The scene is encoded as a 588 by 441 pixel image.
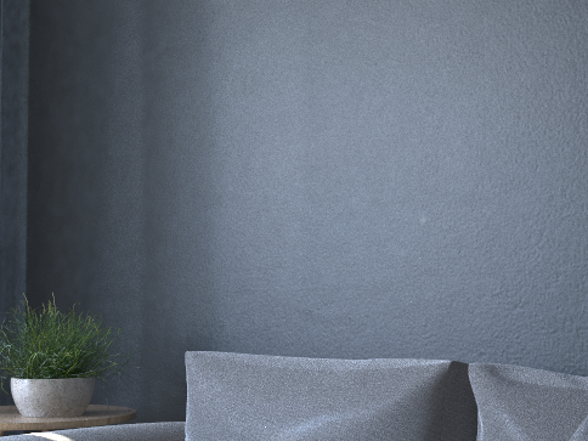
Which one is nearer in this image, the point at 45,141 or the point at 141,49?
the point at 141,49

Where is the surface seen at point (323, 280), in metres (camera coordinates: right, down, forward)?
(0.08, 0.16, 2.92)

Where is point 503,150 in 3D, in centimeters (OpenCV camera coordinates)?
(50, -17, 256)

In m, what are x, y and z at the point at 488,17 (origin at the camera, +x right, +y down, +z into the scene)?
(0.47, -0.49, 2.61)

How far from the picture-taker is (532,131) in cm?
251

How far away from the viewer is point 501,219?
2.55 metres

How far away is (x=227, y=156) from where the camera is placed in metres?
3.21

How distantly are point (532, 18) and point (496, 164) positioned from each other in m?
0.35

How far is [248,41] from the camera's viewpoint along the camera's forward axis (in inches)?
125

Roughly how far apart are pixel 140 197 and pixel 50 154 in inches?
21.4

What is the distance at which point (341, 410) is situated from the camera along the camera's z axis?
2.37 metres

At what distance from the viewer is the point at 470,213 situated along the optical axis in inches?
103

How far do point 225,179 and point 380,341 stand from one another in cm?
75

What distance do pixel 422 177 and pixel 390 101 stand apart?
231 mm

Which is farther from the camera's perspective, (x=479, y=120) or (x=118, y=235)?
(x=118, y=235)

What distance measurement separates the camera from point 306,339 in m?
2.95

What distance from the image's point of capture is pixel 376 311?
2.79 m

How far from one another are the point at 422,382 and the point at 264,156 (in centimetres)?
104

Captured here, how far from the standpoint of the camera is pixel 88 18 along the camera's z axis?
3736 mm

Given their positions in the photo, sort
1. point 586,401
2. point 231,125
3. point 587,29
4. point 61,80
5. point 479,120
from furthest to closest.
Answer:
1. point 61,80
2. point 231,125
3. point 479,120
4. point 587,29
5. point 586,401

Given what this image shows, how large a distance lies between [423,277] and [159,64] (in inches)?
49.1

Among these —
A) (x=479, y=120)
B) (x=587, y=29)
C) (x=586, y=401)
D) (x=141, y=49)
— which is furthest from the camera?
(x=141, y=49)

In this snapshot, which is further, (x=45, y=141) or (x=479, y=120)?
(x=45, y=141)
